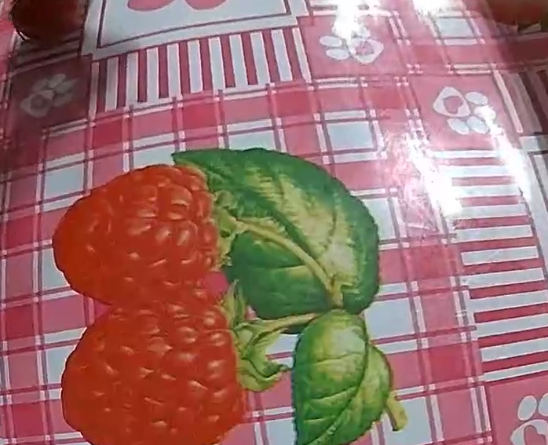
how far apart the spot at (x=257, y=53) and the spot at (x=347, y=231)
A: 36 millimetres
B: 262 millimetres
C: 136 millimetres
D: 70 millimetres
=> D
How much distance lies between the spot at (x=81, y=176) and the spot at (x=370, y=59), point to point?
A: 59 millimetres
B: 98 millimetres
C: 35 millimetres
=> B
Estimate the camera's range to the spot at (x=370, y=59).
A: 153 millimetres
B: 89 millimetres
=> A
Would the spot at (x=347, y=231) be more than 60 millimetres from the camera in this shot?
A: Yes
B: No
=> A
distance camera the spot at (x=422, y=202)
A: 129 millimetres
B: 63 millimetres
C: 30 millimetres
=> A
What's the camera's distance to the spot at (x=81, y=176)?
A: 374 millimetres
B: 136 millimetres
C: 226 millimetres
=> B
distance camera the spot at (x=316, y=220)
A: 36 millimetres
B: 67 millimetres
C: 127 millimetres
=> C
